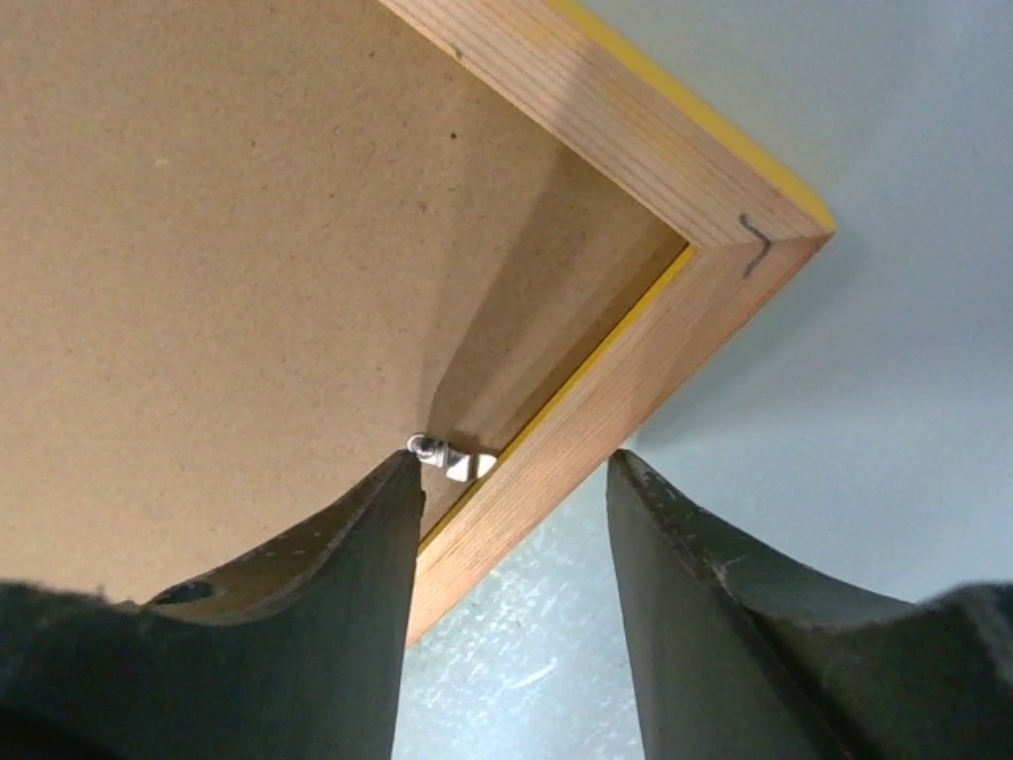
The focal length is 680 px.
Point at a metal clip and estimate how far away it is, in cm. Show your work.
Pixel: (466, 467)
Edges: (407, 446), (487, 472)
Apparent size = √((487 - 407)² + (472 - 446)²) = 84 px
True size ≈ 2.0 cm
Distance = focal length · true size / apparent size = 680 · 2.0 / 84 = 16.2 cm
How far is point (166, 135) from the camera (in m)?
0.139
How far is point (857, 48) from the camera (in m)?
0.107
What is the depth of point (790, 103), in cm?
11.3
